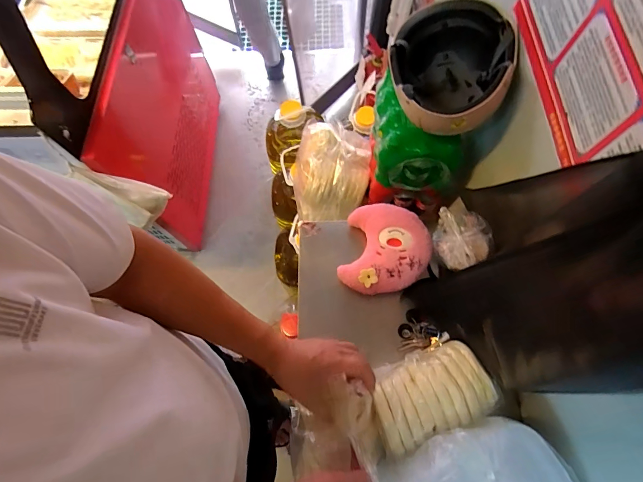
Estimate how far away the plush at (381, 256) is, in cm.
67.4
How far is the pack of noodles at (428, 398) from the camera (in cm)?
53.8
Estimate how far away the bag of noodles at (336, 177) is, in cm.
95.5
